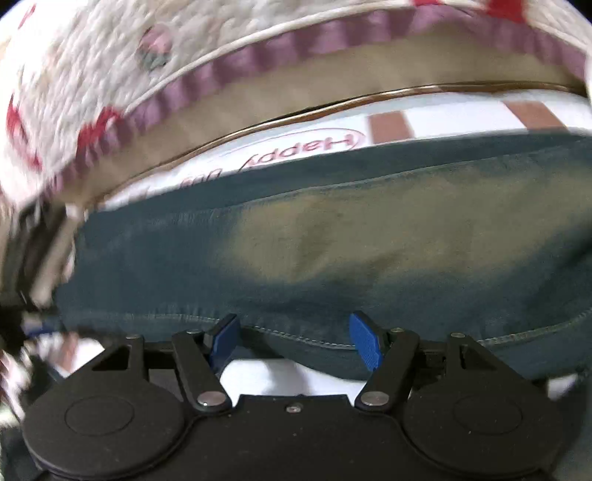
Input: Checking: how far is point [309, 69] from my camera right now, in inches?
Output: 12.2 inches
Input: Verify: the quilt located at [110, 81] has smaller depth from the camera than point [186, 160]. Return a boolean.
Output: True
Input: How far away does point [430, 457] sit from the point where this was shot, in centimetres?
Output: 3.6 centimetres
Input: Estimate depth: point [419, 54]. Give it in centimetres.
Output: 26.3 centimetres
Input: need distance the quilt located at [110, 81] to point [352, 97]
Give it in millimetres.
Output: 396 millimetres
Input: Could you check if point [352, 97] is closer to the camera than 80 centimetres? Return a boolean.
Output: True
